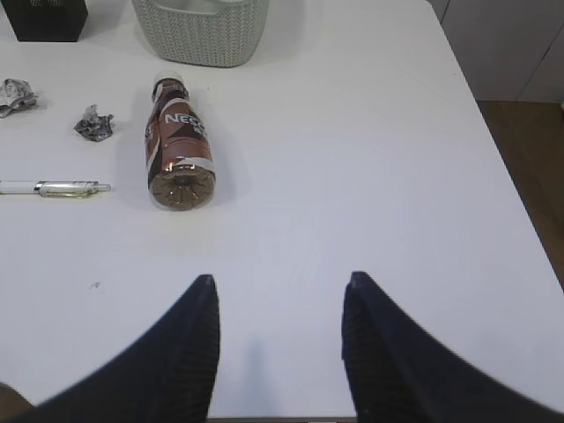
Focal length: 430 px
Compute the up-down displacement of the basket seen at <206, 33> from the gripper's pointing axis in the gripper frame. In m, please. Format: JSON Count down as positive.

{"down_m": -0.037}

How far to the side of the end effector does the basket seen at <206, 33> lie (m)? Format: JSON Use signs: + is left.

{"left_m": 0.074}

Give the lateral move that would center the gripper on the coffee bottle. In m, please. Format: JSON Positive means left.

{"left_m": 0.080}

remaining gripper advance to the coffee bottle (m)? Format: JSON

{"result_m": 0.247}

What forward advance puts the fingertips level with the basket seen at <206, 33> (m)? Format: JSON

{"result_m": 0.421}

